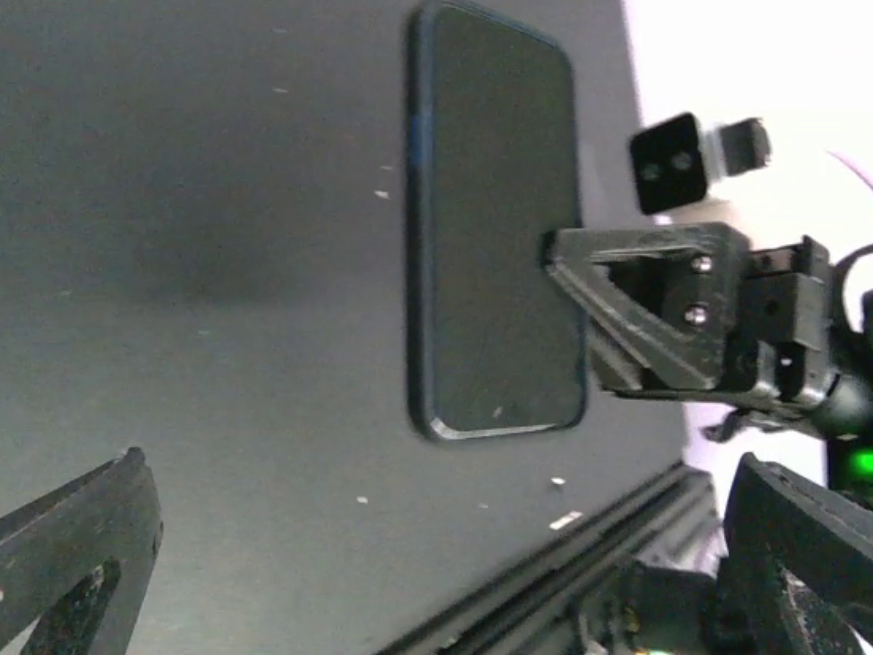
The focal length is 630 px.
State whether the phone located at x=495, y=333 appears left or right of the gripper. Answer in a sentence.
With the gripper as reference, the phone located at x=495, y=333 sits to the right.

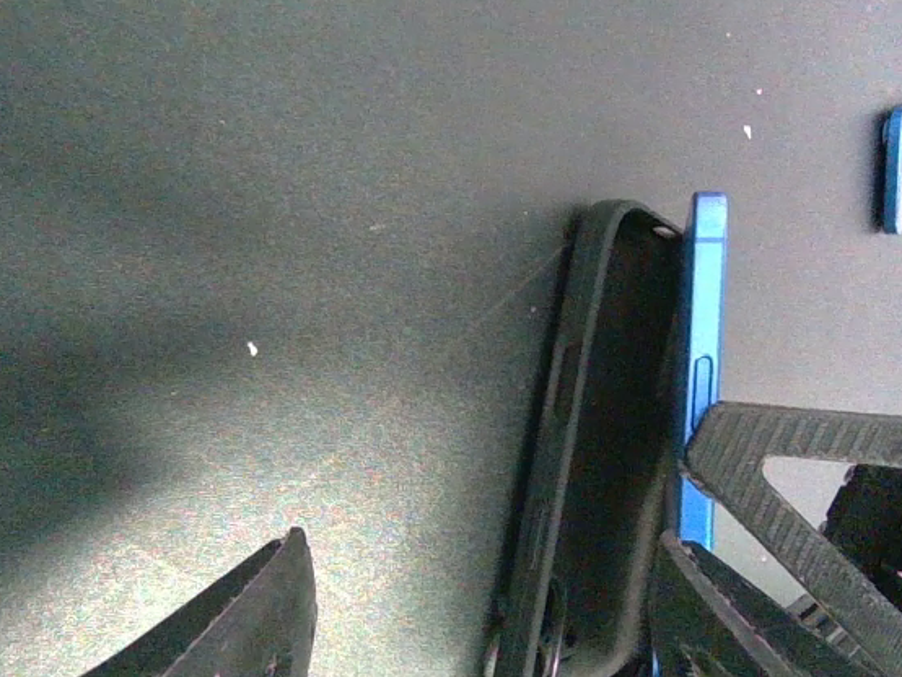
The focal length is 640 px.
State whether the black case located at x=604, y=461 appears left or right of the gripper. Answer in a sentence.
With the gripper as reference, the black case located at x=604, y=461 sits to the right.

